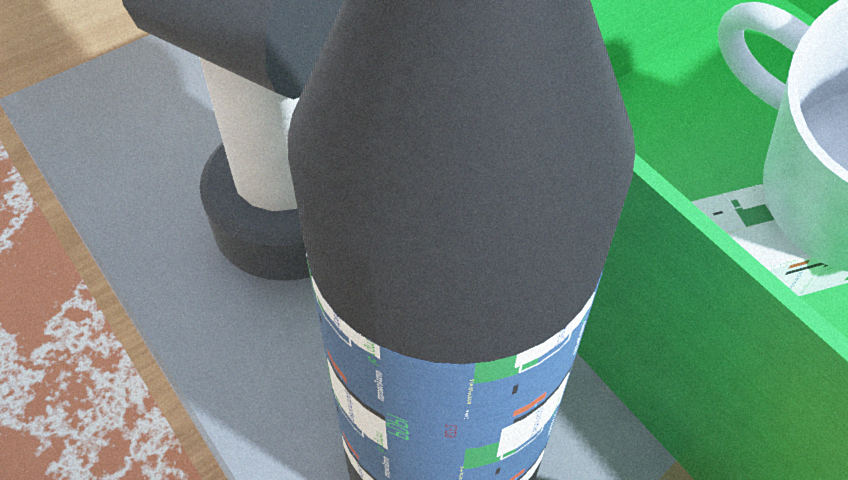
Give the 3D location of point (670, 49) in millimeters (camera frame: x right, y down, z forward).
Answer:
(137, -106, 470)

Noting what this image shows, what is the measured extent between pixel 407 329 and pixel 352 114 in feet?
0.169

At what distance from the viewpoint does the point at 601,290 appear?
12.54 inches

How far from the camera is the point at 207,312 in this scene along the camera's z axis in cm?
37.3

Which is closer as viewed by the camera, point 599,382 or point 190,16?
point 190,16

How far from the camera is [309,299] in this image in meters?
0.378

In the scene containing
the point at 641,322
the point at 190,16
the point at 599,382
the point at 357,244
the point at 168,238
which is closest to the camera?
the point at 357,244

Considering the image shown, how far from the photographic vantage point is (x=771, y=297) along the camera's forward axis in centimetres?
24.0

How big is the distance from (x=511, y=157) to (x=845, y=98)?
26.8cm

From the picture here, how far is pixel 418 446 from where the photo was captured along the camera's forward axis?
235mm

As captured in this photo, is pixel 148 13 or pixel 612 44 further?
pixel 612 44

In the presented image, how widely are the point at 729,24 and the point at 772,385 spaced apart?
5.66 inches

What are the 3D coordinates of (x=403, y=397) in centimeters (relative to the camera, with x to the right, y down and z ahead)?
(-0.5, 4.0, 21.2)

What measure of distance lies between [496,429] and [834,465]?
10.8cm

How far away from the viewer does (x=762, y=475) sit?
0.288 meters

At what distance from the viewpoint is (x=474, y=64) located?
14.1cm

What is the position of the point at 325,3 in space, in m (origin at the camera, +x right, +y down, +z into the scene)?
(-0.033, -0.080, 0.285)

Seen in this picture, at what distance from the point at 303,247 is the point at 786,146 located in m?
0.194

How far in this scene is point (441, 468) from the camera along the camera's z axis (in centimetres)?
24.6

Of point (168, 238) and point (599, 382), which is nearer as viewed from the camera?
point (599, 382)

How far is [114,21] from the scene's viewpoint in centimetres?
56.4

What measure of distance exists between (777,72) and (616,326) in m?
0.220

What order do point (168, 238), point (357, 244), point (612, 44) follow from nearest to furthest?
point (357, 244)
point (168, 238)
point (612, 44)
